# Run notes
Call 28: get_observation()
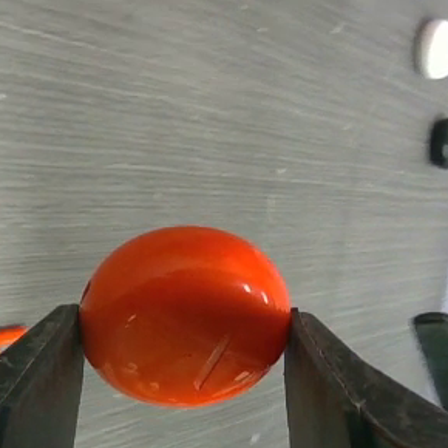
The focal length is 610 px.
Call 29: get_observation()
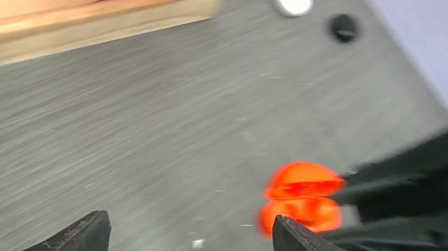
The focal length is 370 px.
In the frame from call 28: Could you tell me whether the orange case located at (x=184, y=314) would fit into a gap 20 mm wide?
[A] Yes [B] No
[B] No
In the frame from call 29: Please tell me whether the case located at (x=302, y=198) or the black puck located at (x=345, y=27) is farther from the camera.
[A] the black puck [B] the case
[A] the black puck
